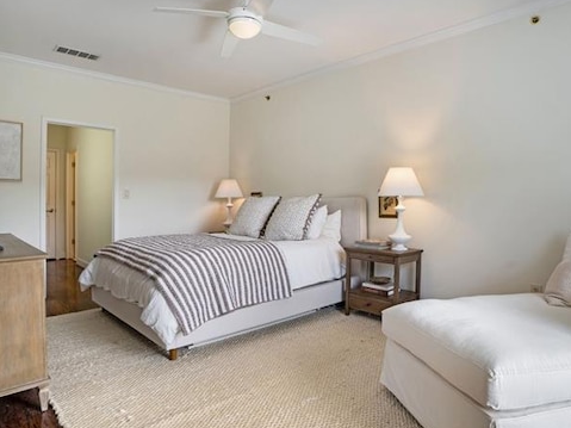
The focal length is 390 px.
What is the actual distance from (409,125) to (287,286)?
6.05 feet

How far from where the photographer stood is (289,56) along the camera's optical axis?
3.90 metres

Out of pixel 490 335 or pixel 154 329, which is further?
pixel 154 329

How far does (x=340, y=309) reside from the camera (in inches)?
147

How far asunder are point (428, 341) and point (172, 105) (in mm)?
4543

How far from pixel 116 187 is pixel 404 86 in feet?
11.6

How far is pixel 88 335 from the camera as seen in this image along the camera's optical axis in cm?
313

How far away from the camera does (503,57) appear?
2.88 m

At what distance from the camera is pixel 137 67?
4.29 meters

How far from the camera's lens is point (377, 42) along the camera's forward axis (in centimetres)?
348

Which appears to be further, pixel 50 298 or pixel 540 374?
pixel 50 298

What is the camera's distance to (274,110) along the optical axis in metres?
4.97

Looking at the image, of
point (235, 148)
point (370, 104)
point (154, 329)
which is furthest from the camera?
point (235, 148)

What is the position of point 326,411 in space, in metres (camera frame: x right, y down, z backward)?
(0.21, 1.02, -2.02)

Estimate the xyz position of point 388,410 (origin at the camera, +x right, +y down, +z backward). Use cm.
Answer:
(53, 102, -202)

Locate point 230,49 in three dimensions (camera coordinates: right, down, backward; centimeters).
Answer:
(-43, -131, -304)

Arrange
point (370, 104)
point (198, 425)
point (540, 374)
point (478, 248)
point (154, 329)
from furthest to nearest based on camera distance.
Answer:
point (370, 104) → point (478, 248) → point (154, 329) → point (198, 425) → point (540, 374)

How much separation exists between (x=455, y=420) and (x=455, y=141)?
229cm

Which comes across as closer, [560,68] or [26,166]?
[560,68]

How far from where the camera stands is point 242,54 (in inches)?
151

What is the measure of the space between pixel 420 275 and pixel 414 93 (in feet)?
5.45

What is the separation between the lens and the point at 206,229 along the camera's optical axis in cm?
562

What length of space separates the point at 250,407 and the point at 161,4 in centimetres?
277
